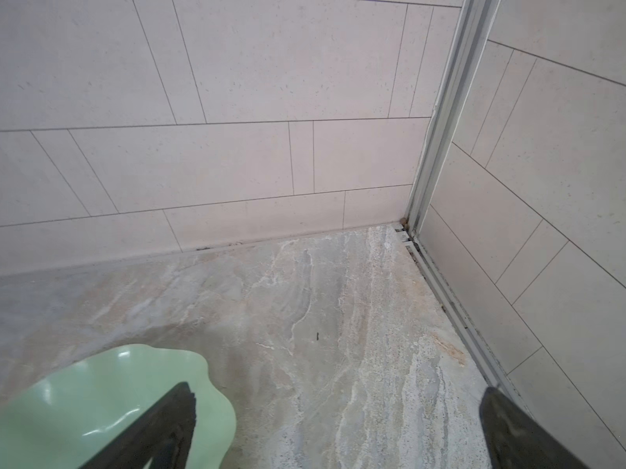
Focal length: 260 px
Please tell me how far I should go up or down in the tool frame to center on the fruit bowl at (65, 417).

Down 165 millimeters

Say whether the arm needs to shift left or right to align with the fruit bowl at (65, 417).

Left

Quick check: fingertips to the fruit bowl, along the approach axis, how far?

Around 98 millimeters

